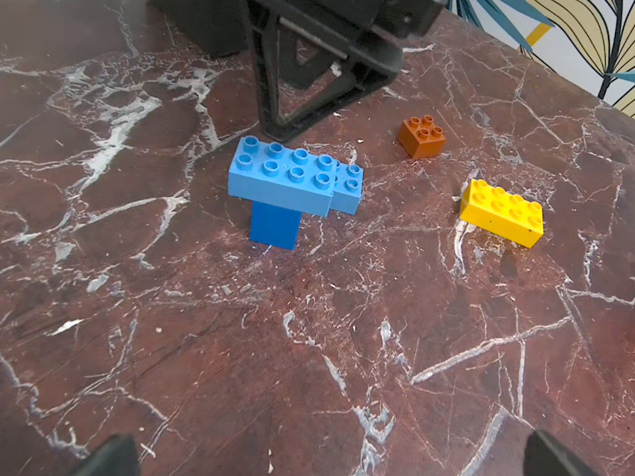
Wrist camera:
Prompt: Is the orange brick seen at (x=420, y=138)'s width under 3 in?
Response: yep

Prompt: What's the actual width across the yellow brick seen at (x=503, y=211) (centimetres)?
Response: 3.6 cm

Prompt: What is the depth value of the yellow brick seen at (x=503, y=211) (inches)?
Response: 12.9 in

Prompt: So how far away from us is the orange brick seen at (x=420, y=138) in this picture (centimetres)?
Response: 36.7 cm

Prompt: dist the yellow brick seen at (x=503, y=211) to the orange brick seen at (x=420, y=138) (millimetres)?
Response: 96 mm

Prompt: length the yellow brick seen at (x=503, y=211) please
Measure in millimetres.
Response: 70 mm

